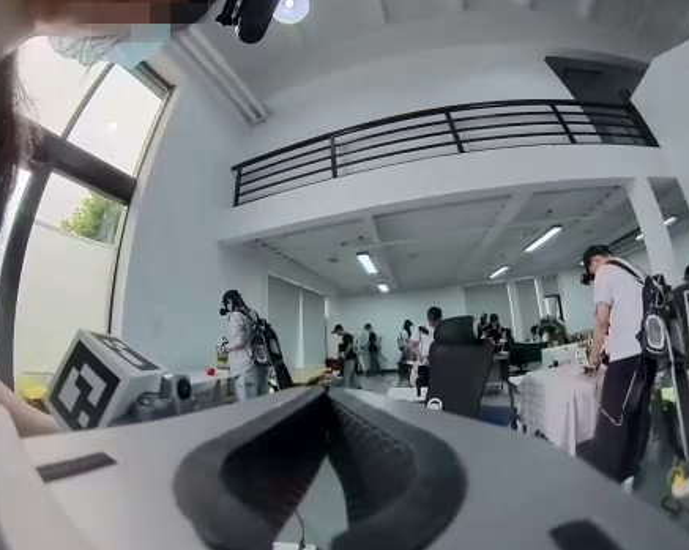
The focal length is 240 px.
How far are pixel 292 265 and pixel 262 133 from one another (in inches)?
94.00

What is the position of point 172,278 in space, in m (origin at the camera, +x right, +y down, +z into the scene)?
(-1.730, 0.033, 2.091)

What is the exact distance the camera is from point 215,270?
2682 mm

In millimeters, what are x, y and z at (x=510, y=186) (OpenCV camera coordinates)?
(1610, -854, 1985)

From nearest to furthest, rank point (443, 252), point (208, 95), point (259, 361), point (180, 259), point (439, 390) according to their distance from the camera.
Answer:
point (439, 390), point (259, 361), point (180, 259), point (208, 95), point (443, 252)

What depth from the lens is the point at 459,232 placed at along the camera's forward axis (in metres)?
3.193

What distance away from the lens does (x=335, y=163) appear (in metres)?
2.721

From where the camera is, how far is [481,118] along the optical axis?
2.315 m

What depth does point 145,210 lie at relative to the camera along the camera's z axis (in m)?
1.833

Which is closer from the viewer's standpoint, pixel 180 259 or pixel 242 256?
pixel 180 259

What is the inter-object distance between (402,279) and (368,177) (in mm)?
2770

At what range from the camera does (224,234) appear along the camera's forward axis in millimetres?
2798

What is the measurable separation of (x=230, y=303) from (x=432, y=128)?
9.419 feet

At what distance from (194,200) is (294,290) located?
2.627 meters

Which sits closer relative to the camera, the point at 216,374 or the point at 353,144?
the point at 216,374

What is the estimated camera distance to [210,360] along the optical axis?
2.408 metres

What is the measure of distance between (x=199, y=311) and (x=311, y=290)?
2925 mm

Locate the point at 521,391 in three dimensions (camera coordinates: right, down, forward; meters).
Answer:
(1.325, 0.871, 1.457)

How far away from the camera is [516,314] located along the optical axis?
4.285 m

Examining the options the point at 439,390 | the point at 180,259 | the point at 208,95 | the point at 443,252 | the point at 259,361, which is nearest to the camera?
the point at 439,390

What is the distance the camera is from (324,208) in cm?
250.6

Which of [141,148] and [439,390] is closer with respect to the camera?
[439,390]

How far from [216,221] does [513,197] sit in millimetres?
3631
